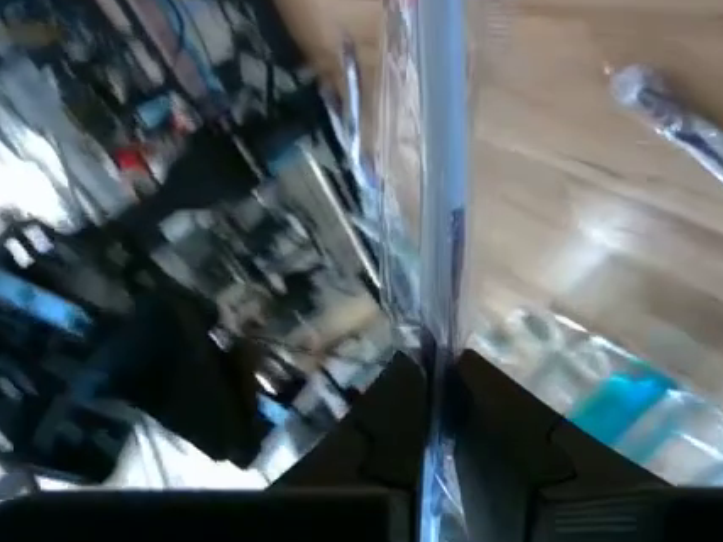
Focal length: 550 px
Checking: how far is the spot at pixel (645,437) from the spot at pixel (539,466), in inches?
Answer:
Somewhere around 12.8 inches.
I'd like to know the distance between the spot at pixel (547,110) and the spot at pixel (518,237). Answer in inches.
Answer:
5.3 inches
Say the depth of the spot at pixel (518,237). Answer in inches.
Answer:
About 15.8 inches from the camera.
Compare the depth of the spot at pixel (564,429) and the spot at pixel (258,41); which is closer to the camera?
Answer:
The spot at pixel (564,429) is closer.
What is the distance between the camera and the spot at pixel (539,466), in inches?
Answer:
Roughly 2.4 inches.
Pick the nearer of the spot at pixel (547,110) and the spot at pixel (339,16).
Answer:
The spot at pixel (547,110) is closest.
Has the spot at pixel (645,437) got more than 30 inches of space between it and the camera? (yes/no)
Answer:
no
